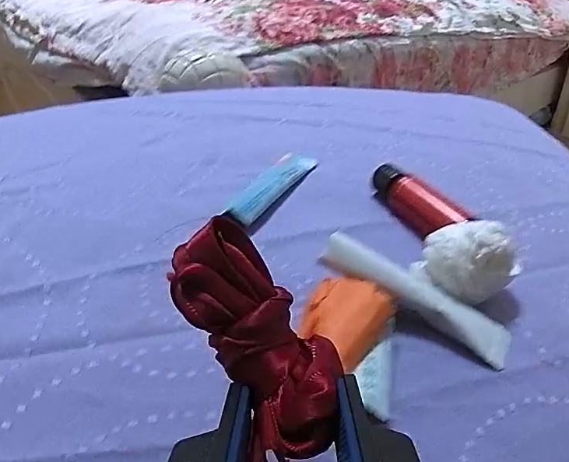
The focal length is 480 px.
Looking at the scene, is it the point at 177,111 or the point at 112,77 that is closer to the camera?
the point at 177,111

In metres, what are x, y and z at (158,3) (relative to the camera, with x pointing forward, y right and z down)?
(0.706, -0.206, -0.379)

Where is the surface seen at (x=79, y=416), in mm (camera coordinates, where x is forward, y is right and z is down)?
(155, -77, 67)

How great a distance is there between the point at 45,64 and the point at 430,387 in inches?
30.75

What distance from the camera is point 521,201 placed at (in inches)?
11.33

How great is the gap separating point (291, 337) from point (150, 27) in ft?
1.808

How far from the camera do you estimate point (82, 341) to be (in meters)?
0.185

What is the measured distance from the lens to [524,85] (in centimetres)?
127.8

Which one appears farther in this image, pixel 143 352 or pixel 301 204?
pixel 301 204

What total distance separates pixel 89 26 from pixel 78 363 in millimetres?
614

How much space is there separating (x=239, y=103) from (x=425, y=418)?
29.6cm

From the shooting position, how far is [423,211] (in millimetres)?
248

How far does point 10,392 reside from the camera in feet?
0.526

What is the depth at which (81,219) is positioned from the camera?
0.255 metres

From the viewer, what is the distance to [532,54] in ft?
3.926

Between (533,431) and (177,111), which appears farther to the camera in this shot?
(177,111)

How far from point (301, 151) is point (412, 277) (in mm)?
150

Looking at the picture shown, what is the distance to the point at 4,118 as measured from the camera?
37.5cm

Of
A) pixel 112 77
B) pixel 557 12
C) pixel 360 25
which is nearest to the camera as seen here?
pixel 112 77

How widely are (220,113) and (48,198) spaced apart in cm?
15.4

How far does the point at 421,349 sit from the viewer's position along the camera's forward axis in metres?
0.190

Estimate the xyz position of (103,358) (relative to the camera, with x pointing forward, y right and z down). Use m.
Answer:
(0.178, -0.074, 0.050)

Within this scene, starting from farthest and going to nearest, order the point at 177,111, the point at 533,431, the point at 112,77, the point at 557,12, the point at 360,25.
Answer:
the point at 557,12 → the point at 360,25 → the point at 112,77 → the point at 177,111 → the point at 533,431
